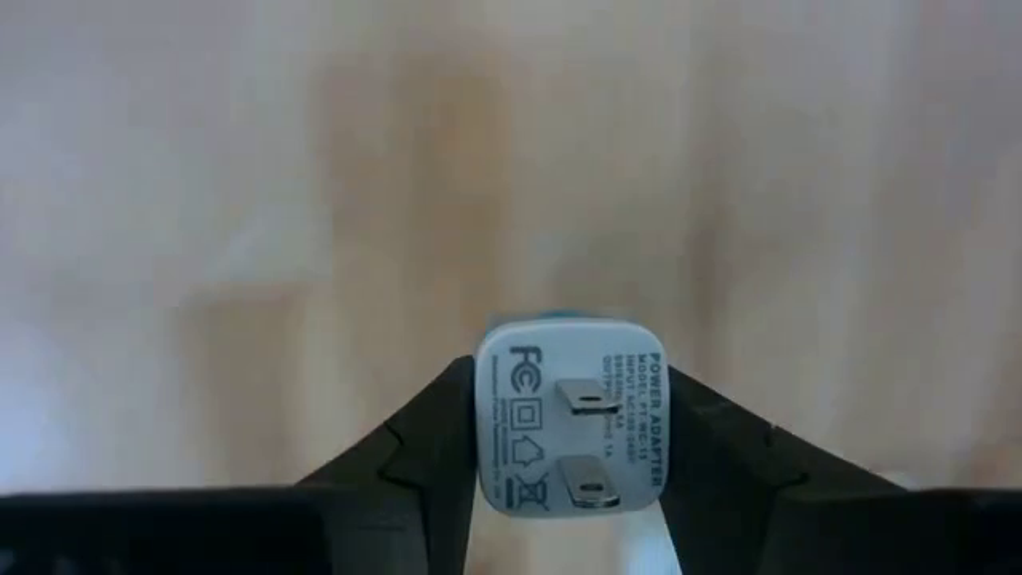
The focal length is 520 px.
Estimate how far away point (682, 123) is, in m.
0.128
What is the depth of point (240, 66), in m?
0.115
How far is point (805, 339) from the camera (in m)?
0.151
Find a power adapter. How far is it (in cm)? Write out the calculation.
Location: (572, 388)
Edges: (572, 317), (572, 516)
Size in pixels = 516 - 317 = 199 px
Real size ≈ 3.4 cm
Distance = focal length · real size / size in pixels = 520 · 3.4 / 199 = 8.9 cm
